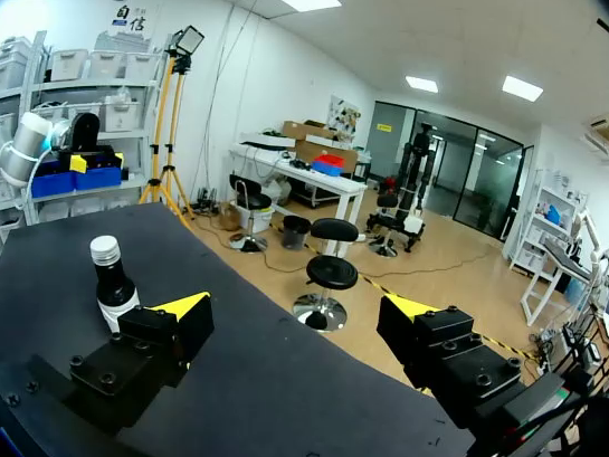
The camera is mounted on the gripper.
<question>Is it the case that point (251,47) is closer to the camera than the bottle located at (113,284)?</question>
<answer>No</answer>
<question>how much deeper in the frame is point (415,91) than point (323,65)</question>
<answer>0.77 metres</answer>
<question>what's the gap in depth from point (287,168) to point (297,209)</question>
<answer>1.23 metres</answer>
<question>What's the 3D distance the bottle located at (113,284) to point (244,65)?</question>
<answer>3.00 metres</answer>
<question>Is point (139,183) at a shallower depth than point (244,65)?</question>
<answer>Yes</answer>
